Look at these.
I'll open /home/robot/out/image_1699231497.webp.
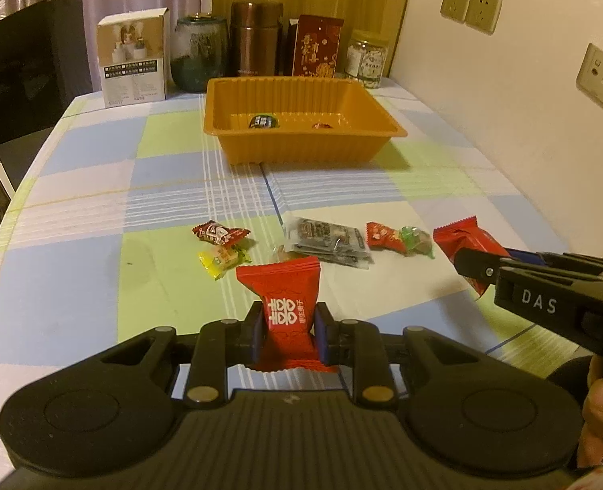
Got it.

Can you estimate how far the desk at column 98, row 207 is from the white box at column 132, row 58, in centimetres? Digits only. 32.5
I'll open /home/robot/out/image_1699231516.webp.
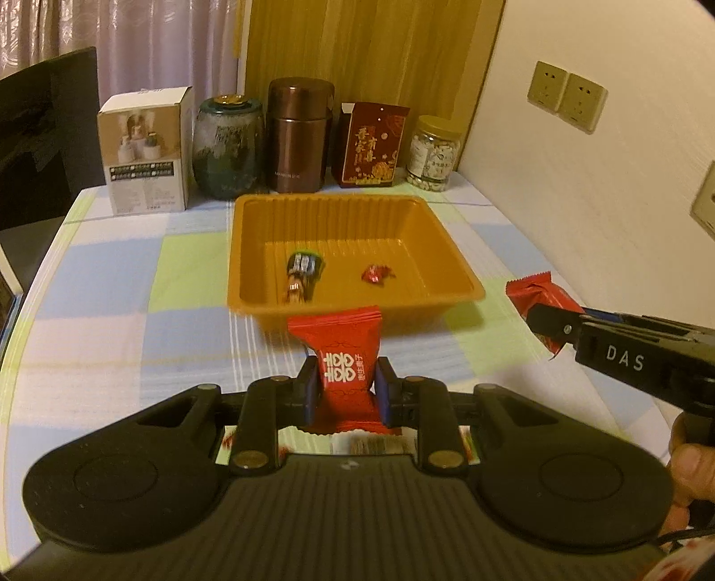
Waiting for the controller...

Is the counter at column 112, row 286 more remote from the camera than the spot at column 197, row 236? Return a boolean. false
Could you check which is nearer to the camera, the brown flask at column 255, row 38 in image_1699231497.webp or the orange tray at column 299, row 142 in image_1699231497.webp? orange tray
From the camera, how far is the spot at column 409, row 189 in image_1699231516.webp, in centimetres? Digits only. 63.8
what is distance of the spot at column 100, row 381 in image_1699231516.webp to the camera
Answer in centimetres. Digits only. 25.8
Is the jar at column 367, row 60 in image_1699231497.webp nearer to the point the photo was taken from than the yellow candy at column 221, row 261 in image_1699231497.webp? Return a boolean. false
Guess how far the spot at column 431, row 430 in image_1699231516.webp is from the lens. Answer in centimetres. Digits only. 7.2
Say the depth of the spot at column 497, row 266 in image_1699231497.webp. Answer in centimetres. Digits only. 15.2
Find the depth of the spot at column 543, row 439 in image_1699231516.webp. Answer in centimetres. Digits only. 6.0
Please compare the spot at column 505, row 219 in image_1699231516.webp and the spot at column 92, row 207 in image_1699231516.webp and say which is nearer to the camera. spot at column 92, row 207 in image_1699231516.webp
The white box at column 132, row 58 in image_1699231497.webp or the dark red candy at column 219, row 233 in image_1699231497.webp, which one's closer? dark red candy
